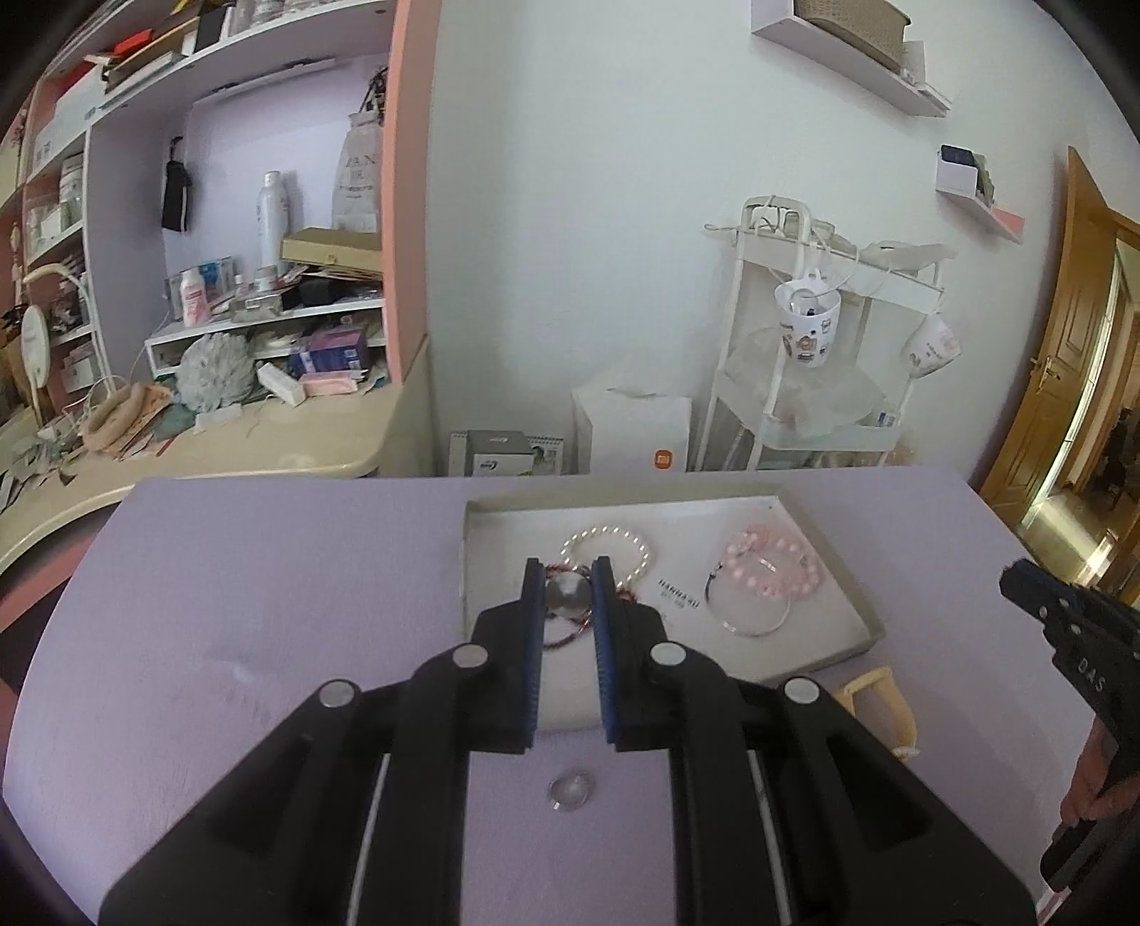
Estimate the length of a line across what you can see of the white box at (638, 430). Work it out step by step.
True span ≈ 23.9 cm
Opposite edges: (576, 431), (689, 430)
Span in pixels = √((689 - 576)² + (431 - 430)²) = 113 px
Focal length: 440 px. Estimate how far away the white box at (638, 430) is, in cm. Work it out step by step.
Depth = focal length · true span / span in pixels = 440 · 23.9 / 113 = 93.1 cm
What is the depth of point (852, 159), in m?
0.650
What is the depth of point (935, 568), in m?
0.338
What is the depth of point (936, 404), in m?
1.109
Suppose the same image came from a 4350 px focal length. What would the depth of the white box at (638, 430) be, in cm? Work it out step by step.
Depth = focal length · true span / span in pixels = 4350 · 23.9 / 113 = 920.0 cm
